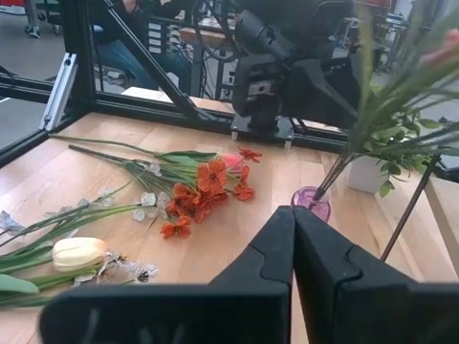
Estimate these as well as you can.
For a 7.4 centimetres opening, is the vase located at (x=366, y=178) narrow enough? Format: JSON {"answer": true}
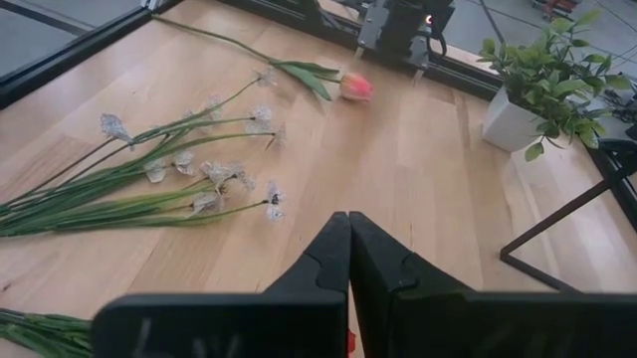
For a 2 centimetres opening, is the bloom located at (x=356, y=89) narrow enough? Format: JSON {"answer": false}
